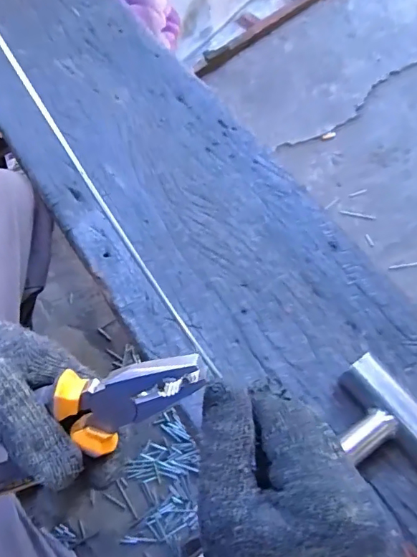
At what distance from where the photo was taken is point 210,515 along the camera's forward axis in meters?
0.235

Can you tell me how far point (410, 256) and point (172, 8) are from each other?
73.2 cm

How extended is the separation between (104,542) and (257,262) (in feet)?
1.706

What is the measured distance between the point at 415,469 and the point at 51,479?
313 millimetres

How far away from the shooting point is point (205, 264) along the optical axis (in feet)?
1.620

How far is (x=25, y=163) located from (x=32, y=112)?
0.273 ft

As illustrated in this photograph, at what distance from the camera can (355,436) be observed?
15.91 inches

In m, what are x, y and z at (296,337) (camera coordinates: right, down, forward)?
(0.079, 0.055, 0.467)

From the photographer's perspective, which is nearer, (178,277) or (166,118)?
(178,277)

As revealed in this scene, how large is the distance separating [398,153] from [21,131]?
83.5cm

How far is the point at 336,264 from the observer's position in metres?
0.506

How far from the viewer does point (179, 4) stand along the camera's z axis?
1071mm

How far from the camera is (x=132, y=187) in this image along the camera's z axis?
1.747ft

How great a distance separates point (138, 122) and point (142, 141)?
3.0 centimetres

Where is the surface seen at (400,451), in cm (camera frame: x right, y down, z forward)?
(15.5, 14.3, 42.3)

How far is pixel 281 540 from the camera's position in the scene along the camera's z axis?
22.5 centimetres

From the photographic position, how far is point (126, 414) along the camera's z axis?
0.830 ft

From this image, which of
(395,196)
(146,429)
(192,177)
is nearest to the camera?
(192,177)

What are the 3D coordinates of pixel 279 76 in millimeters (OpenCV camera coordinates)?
(163, -491, 1188)

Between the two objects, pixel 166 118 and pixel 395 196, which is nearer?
pixel 166 118

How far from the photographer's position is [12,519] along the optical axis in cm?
35.3

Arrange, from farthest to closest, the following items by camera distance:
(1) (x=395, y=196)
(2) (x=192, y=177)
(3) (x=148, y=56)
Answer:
(1) (x=395, y=196) → (3) (x=148, y=56) → (2) (x=192, y=177)
